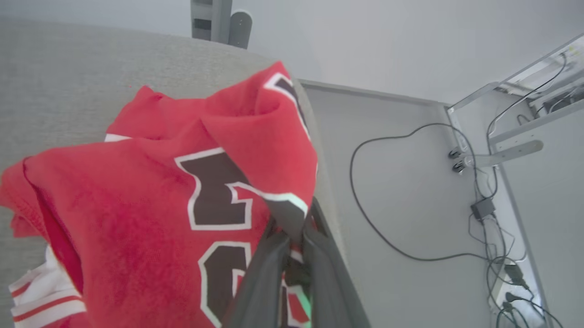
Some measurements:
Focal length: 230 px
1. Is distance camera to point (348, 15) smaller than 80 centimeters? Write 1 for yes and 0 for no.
1
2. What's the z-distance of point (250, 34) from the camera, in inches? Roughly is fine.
21 inches.
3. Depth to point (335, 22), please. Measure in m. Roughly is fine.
0.55 meters.
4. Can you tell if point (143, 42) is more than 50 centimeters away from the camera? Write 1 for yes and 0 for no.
0
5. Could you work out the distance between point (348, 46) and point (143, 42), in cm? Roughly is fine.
53 centimeters.
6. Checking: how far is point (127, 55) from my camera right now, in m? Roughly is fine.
0.26 meters.
